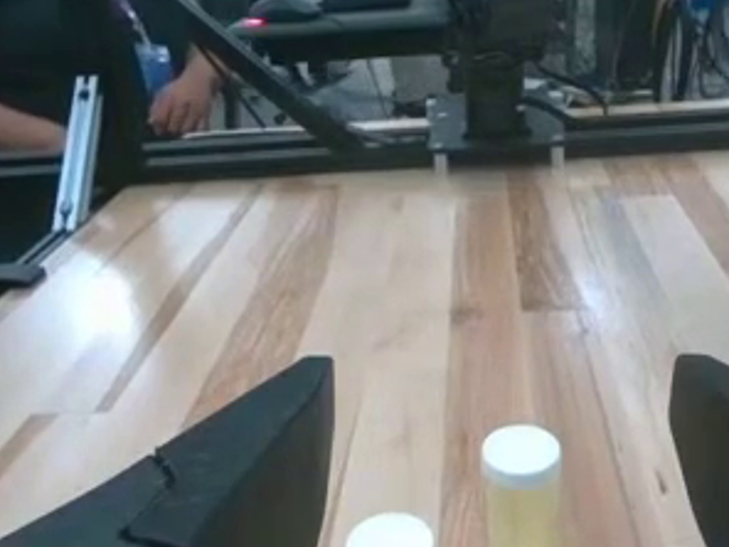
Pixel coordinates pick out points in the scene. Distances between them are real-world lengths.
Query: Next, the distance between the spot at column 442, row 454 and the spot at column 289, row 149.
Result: 46 cm
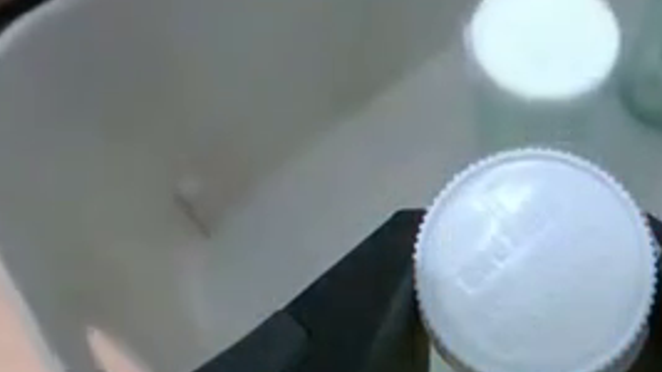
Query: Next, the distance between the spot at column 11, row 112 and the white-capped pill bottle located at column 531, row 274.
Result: 9 cm
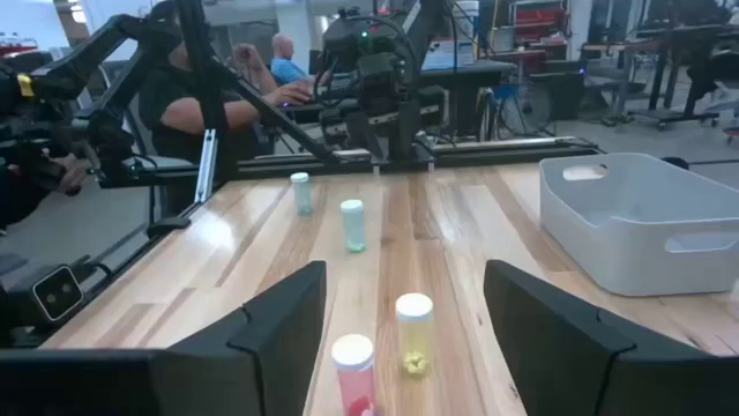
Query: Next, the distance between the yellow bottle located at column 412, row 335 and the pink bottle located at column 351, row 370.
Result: 6 cm
